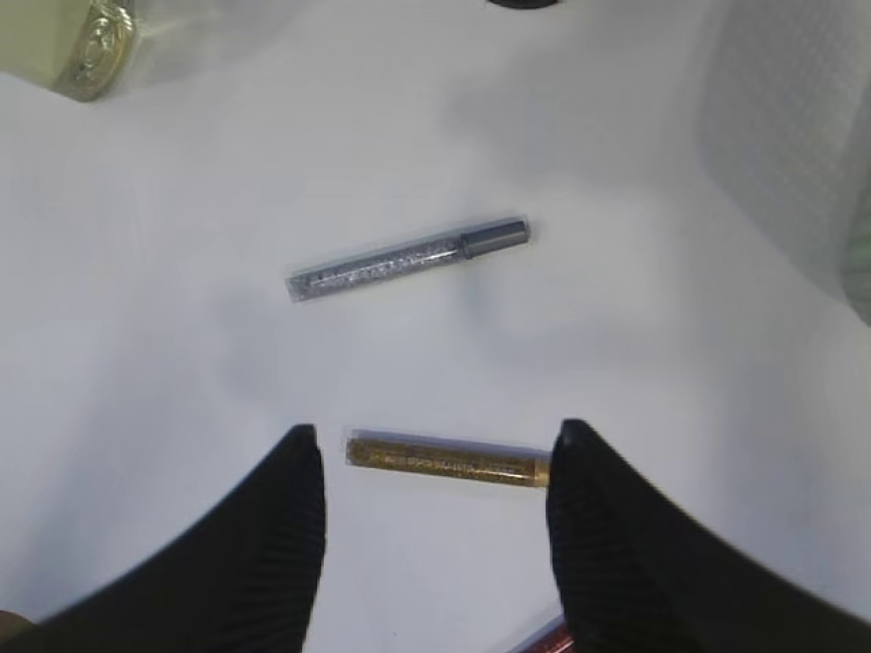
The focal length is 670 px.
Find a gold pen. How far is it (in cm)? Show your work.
Pixel: (447, 459)
Edges: (444, 476), (449, 440)
Size in the image = √((449 - 444)² + (476 - 440)²) = 36 px
Real size ≈ 1.9 cm
Depth = focal length × real size / size in the image = 670 × 1.9 / 36 = 35.4 cm
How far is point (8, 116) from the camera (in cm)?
40.1
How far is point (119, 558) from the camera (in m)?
0.389
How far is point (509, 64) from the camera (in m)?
0.343
